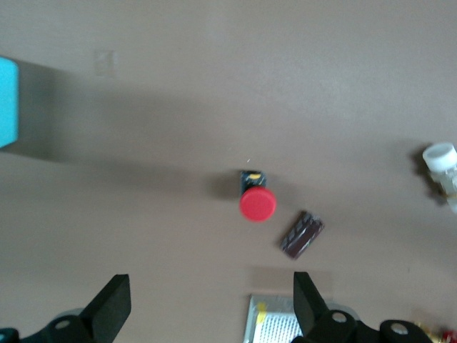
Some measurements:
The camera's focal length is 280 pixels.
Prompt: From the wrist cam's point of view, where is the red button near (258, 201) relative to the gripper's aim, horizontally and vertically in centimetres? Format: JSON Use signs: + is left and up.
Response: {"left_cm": -4, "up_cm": 2}

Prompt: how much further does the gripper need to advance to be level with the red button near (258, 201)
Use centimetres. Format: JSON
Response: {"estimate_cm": 13}

